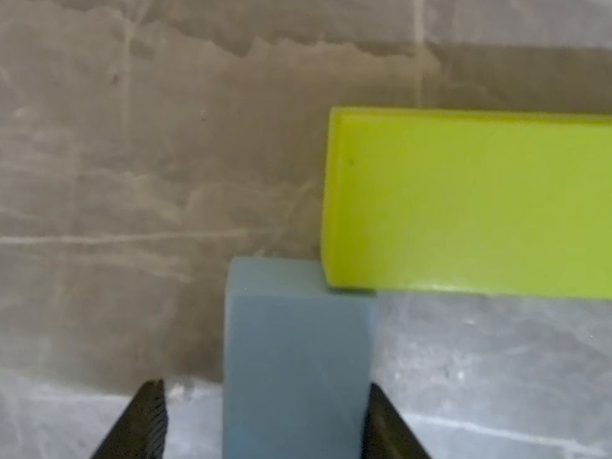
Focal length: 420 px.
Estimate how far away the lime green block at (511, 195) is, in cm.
7.2
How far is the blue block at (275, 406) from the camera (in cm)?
8.3
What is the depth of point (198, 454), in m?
0.10
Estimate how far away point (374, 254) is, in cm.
7.6
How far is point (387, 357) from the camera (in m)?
0.10
